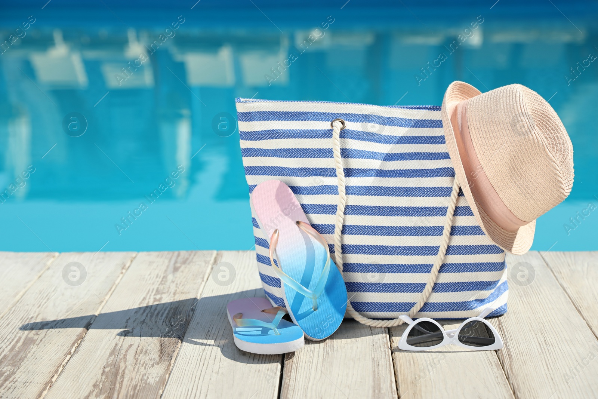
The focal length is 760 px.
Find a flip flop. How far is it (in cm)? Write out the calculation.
Pixel: (300, 261)
Opposite edges: (267, 181), (330, 334)
Size in pixels = sqrt((330 - 267)**2 + (334 - 181)**2) = 165 px
Real size ~ 24.4 cm
Distance from the camera = focal length * real size / size in pixels = 760 * 24.4 / 165 = 112.4 cm
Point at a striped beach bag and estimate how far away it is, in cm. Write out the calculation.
Pixel: (375, 206)
Opposite edges: (239, 98), (499, 314)
Size in pixels = sqrt((499 - 239)**2 + (314 - 98)**2) = 338 px
Real size ~ 49.8 cm
Distance from the camera = focal length * real size / size in pixels = 760 * 49.8 / 338 = 112.0 cm
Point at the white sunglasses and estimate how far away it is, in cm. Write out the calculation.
Pixel: (457, 336)
Opposite edges: (402, 335), (498, 334)
Size in pixels = sqrt((498 - 402)**2 + (335 - 334)**2) = 96 px
Real size ~ 13.7 cm
Distance from the camera = focal length * real size / size in pixels = 760 * 13.7 / 96 = 108.5 cm
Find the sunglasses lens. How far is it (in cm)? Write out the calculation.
Pixel: (424, 335)
Opposite edges: (407, 336), (442, 333)
Size in pixels = sqrt((442 - 407)**2 + (336 - 333)**2) = 35 px
Real size ~ 5.0 cm
Distance from the camera = focal length * real size / size in pixels = 760 * 5.0 / 35 = 108.6 cm
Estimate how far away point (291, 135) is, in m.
1.121
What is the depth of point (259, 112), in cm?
112.2
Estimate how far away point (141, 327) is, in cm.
114.3
